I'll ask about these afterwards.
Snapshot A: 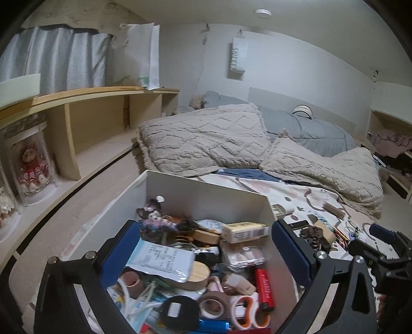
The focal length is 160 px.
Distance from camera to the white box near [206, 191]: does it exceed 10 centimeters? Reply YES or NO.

YES

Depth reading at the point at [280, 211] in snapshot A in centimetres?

about 39.2 centimeters

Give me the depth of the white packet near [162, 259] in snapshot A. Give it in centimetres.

about 18.8 centimeters

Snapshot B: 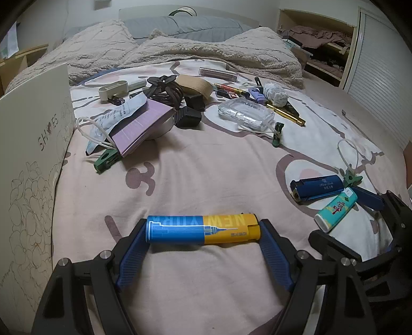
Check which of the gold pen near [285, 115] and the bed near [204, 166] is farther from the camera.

the gold pen

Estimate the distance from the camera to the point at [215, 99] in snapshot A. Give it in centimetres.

about 85.0 centimeters

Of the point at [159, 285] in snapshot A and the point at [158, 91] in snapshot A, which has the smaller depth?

the point at [159, 285] in snapshot A

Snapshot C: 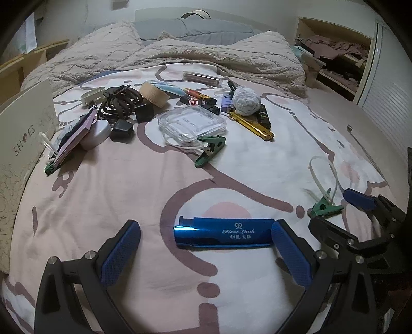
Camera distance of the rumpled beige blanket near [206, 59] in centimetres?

about 38.6 centimeters

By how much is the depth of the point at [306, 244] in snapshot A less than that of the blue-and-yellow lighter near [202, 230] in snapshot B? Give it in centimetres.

2.6 centimeters

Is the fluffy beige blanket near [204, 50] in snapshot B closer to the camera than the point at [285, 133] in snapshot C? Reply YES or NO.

NO

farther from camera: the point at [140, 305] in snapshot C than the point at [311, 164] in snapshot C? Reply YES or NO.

NO

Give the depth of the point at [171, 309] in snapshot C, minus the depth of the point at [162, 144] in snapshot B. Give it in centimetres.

-9.3 centimeters

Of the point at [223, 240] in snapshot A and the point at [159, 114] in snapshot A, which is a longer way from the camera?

the point at [159, 114] in snapshot A

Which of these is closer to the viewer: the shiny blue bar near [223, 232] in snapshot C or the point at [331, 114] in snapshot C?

the shiny blue bar near [223, 232] in snapshot C

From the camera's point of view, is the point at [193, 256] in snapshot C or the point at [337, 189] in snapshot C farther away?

the point at [337, 189] in snapshot C

